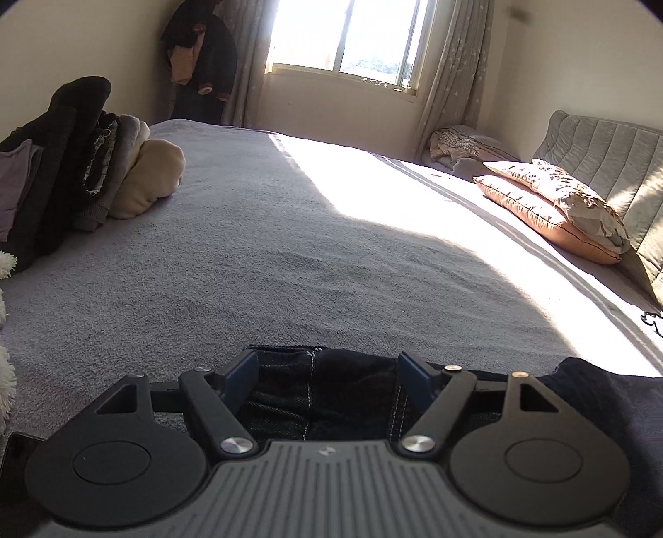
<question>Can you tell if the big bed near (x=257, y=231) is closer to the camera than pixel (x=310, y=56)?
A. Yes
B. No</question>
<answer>A.</answer>
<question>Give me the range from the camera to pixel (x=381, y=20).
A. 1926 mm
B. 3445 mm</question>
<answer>A.</answer>
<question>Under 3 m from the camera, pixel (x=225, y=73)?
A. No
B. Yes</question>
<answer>B.</answer>
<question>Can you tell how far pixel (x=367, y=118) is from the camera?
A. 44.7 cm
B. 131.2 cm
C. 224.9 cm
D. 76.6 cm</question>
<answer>C.</answer>
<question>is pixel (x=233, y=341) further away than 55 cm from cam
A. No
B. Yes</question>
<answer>A.</answer>
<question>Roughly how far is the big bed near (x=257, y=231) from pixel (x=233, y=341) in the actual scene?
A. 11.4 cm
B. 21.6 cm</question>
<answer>B.</answer>
